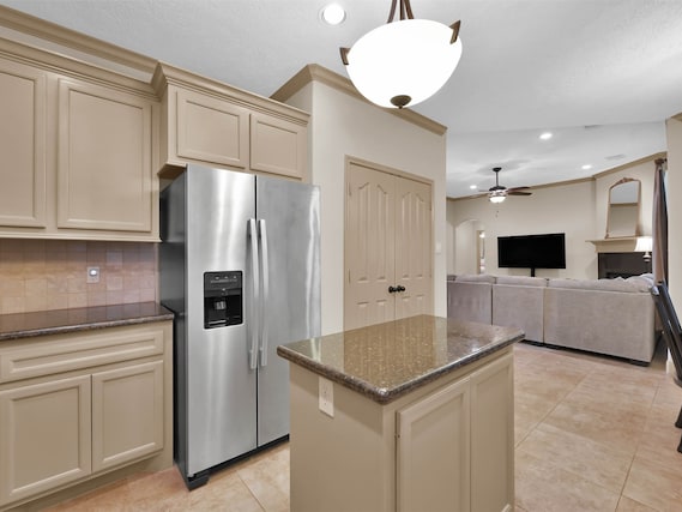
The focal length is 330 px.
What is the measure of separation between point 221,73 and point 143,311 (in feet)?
6.09

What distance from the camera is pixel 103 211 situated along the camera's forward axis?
1899 millimetres

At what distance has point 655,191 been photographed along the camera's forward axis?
4.78 metres

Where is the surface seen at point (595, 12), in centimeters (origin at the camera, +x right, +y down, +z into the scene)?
(148, -142, 199)

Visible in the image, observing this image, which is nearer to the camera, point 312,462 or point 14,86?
point 312,462

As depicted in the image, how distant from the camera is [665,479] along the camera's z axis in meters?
1.92

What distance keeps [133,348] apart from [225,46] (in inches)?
78.6

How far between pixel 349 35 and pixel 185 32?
104 centimetres

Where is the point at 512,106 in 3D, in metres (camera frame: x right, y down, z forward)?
(1.61, -1.41, 3.16)

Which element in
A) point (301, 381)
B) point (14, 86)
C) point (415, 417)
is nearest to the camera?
point (415, 417)

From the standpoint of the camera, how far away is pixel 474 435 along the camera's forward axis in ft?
4.10

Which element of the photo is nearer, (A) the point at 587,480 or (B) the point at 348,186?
(A) the point at 587,480

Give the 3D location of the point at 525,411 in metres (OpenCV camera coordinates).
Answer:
(1.47, 1.25, 2.69)

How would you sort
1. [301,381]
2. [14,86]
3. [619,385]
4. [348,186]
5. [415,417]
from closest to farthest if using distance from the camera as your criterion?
[415,417], [301,381], [14,86], [348,186], [619,385]

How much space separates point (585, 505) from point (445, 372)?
1.44 m

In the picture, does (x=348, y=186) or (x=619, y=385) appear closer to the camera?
(x=348, y=186)

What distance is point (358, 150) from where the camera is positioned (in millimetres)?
2801

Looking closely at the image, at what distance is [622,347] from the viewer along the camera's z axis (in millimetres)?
3798

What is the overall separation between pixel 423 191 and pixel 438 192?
0.29 metres

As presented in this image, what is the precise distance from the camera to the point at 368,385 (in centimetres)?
92

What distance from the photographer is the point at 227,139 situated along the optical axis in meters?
2.09

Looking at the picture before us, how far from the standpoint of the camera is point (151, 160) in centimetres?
206

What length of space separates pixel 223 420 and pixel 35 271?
1474mm
